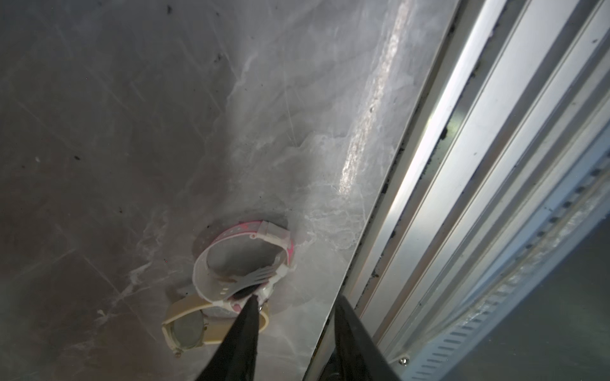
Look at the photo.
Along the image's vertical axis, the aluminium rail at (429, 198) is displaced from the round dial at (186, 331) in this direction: up.
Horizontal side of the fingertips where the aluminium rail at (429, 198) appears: right
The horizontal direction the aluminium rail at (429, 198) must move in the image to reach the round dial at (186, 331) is left.
